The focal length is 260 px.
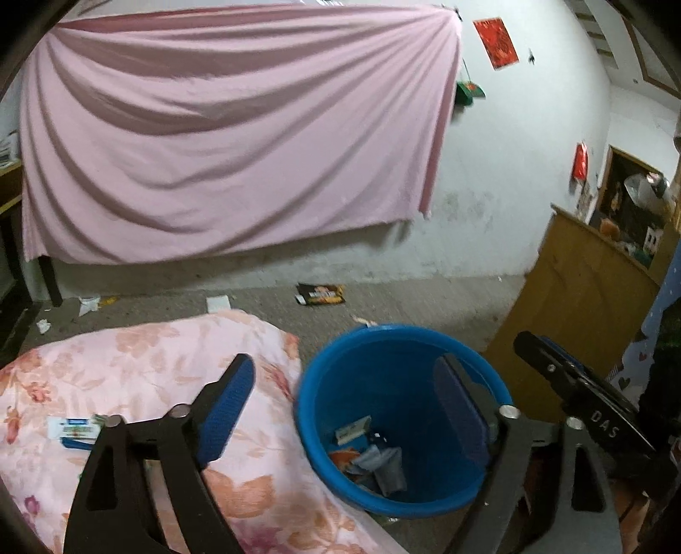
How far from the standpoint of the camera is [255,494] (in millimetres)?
125

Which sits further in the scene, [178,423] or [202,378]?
[202,378]

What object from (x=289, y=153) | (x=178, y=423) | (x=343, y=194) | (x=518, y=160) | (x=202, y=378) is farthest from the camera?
(x=518, y=160)

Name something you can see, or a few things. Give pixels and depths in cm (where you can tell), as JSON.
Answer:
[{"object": "pink sheet", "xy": [221, 141], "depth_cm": 70.6}, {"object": "wooden cabinet", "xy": [588, 307]}, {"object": "blue bucket", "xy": [311, 409], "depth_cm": 26.0}, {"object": "floral pink quilt", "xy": [149, 362], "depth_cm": 19.0}, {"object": "black snack wrapper", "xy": [321, 294], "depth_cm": 118.8}]

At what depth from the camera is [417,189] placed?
102.4cm

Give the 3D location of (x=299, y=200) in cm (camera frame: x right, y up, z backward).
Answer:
(-15.1, 31.3, -90.2)

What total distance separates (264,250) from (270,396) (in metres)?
0.914

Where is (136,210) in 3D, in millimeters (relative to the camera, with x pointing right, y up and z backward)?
(-689, 259, -651)

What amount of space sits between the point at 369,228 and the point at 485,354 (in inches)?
29.10

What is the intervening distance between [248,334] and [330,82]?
89.4cm

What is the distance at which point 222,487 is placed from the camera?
124 mm

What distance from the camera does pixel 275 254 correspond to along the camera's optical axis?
42.68 inches

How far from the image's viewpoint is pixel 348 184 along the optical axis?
0.939 metres

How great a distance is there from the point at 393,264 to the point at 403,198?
0.405 meters

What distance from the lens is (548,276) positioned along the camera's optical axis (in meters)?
0.556

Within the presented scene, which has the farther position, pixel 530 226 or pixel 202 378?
pixel 530 226

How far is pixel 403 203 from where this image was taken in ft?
3.457

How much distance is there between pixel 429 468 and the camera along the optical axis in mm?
323
